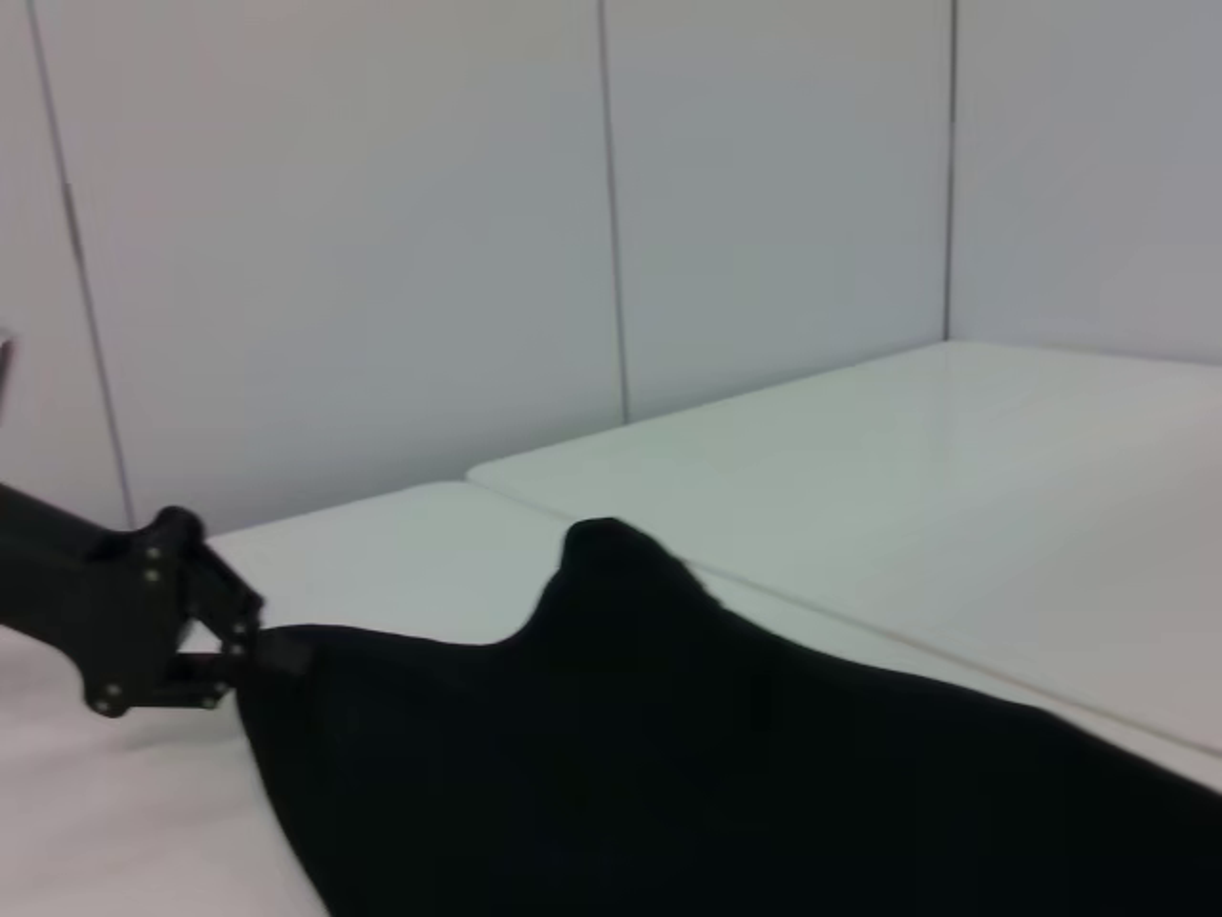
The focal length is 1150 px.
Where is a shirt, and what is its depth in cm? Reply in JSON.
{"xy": [728, 784], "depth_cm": 40.8}
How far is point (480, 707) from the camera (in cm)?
46.4
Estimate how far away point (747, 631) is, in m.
0.516
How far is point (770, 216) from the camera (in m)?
0.992
